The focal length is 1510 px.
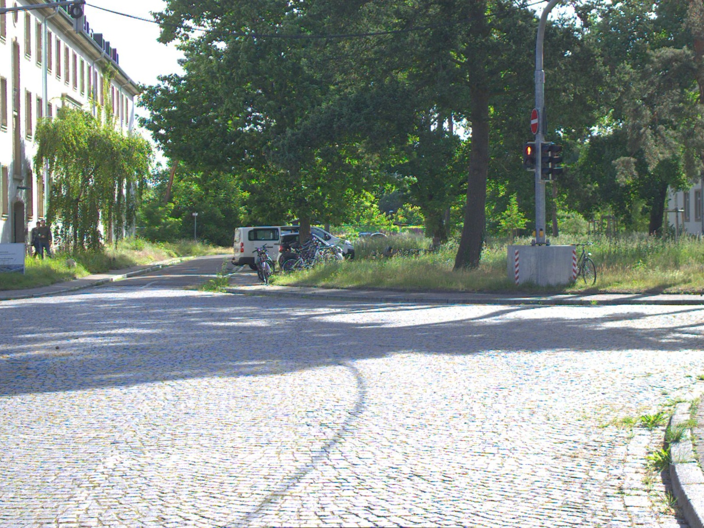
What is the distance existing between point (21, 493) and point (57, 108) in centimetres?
6231

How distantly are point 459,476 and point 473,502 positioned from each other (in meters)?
0.93

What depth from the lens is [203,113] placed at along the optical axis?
2171 inches

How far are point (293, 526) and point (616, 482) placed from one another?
271 centimetres

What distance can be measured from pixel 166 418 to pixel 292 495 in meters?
3.69

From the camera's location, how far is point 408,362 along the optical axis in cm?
1741

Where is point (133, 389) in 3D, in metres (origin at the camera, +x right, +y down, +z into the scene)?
(-2.09, 1.19, 14.39)

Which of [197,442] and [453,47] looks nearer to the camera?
[197,442]

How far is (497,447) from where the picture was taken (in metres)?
10.8

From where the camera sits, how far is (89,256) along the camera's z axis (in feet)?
196

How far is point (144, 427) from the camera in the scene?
38.6 ft

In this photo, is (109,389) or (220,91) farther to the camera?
(220,91)

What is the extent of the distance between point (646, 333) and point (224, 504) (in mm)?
14819

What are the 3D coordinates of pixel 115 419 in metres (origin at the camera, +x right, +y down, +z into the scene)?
(-1.92, 1.25, 12.20)

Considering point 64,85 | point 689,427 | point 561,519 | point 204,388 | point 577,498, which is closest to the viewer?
point 561,519

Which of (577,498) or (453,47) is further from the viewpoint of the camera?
(453,47)

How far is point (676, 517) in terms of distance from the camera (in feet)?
27.6

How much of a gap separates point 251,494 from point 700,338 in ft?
46.2

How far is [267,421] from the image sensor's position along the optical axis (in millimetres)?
11956

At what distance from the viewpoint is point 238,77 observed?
52.5 metres

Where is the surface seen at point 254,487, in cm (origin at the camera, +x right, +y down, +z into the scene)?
(-58, 132, 895)

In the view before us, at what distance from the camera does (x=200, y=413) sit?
12.6 meters

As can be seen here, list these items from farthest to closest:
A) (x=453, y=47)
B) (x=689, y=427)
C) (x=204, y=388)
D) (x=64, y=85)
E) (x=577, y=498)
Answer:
(x=64, y=85)
(x=453, y=47)
(x=204, y=388)
(x=689, y=427)
(x=577, y=498)
